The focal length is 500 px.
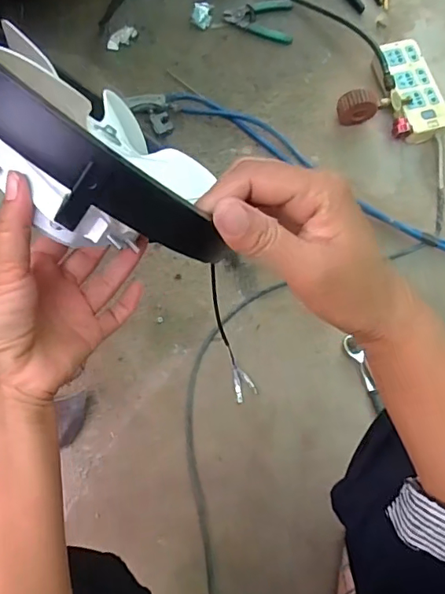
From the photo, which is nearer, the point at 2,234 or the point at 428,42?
the point at 2,234

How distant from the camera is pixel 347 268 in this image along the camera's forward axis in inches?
9.71

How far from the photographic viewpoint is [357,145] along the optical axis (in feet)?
2.785

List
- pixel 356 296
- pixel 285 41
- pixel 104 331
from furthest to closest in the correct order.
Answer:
pixel 285 41 > pixel 104 331 > pixel 356 296

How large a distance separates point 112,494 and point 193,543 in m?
0.122

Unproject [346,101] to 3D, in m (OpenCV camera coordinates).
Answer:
(0.200, -0.316, 0.811)

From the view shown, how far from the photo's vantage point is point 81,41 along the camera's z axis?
0.840 metres

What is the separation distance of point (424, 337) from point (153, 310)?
19.70 inches

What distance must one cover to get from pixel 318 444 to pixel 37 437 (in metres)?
0.512

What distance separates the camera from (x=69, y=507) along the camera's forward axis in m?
0.629

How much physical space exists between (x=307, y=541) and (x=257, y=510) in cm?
7.8

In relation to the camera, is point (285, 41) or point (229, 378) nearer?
point (229, 378)

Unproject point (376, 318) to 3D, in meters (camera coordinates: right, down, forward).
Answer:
(0.079, 0.011, 0.261)

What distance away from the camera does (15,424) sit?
0.926 feet

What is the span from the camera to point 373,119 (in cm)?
85.3

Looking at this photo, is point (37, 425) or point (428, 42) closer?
point (37, 425)

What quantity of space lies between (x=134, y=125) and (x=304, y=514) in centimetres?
55.6

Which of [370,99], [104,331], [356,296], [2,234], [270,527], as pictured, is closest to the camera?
[356,296]

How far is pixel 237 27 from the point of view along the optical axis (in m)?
0.888

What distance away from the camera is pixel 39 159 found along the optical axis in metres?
0.221

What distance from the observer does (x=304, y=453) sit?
716 millimetres

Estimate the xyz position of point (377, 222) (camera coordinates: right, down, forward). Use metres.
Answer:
(0.242, -0.117, 0.789)

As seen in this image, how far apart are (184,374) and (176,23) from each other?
0.619m
